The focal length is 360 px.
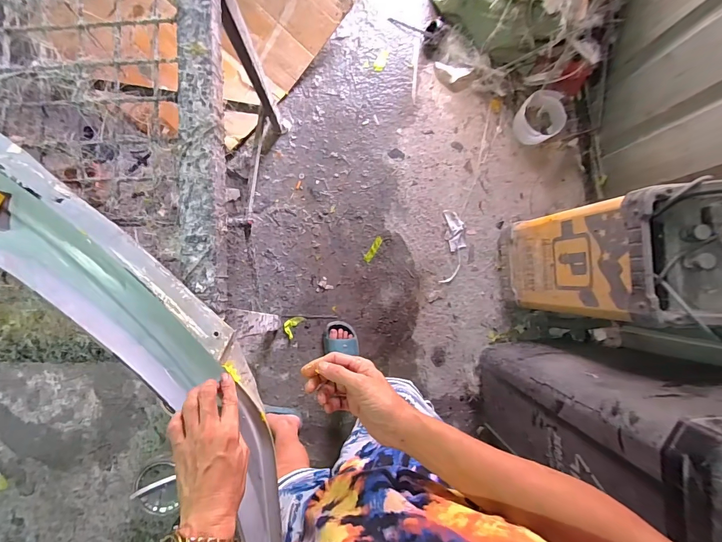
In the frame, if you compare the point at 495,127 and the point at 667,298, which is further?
the point at 495,127

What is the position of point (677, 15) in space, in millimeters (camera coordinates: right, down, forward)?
(870, -709, 1076)

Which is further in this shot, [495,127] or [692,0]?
[495,127]

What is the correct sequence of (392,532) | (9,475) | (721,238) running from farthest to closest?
1. (9,475)
2. (721,238)
3. (392,532)

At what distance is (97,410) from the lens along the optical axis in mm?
1180

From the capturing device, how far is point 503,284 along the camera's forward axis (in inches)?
53.43

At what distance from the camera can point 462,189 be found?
1.364 m

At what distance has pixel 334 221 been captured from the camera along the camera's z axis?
4.275 feet

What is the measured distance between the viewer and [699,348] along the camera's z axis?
1.105 metres

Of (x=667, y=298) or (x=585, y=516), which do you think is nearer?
(x=585, y=516)

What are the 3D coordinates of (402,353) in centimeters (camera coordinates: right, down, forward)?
(14.3, 29.7, 132.9)

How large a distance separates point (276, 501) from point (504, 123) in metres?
1.398

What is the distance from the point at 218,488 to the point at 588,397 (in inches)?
29.52

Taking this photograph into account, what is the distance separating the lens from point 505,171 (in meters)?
1.385

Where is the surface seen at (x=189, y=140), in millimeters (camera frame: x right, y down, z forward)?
(-230, -174, 468)

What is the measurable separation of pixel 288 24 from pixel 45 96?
98.7 cm

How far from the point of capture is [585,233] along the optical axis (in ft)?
3.191

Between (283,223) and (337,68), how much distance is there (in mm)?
599

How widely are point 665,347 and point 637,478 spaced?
28.91 inches

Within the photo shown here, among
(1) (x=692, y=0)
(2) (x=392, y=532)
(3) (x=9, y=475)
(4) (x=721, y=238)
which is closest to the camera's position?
(2) (x=392, y=532)

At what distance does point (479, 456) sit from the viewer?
15.03 inches

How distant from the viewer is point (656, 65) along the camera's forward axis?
1.158 meters

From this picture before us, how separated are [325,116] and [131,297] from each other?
3.455ft
